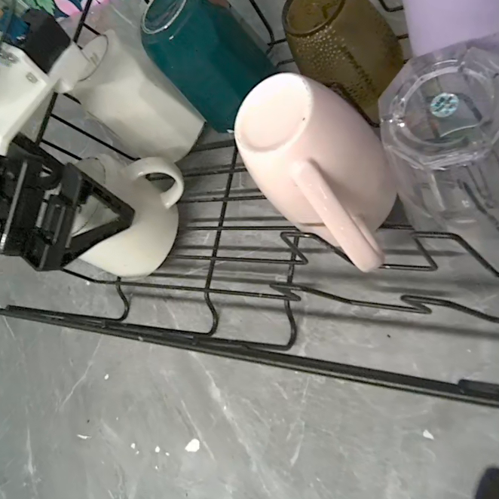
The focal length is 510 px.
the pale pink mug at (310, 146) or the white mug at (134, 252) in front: The pale pink mug.
